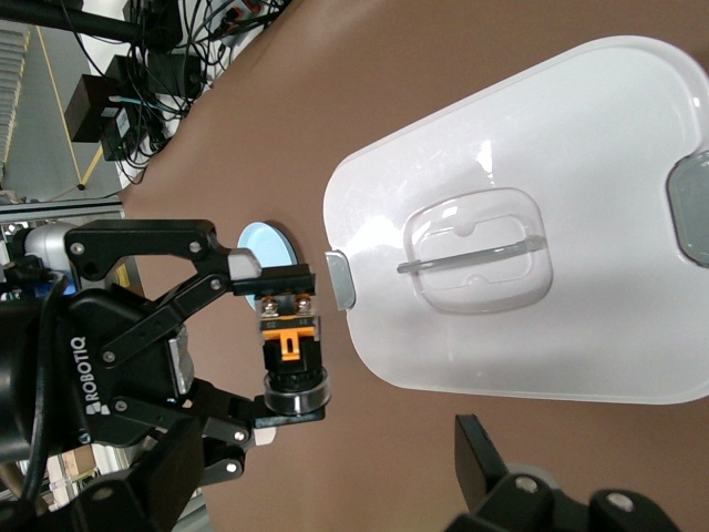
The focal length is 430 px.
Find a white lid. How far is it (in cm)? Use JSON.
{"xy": [545, 169], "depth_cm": 30.0}
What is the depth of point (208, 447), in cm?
26.2
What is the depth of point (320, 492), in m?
0.84
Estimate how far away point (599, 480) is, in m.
0.46
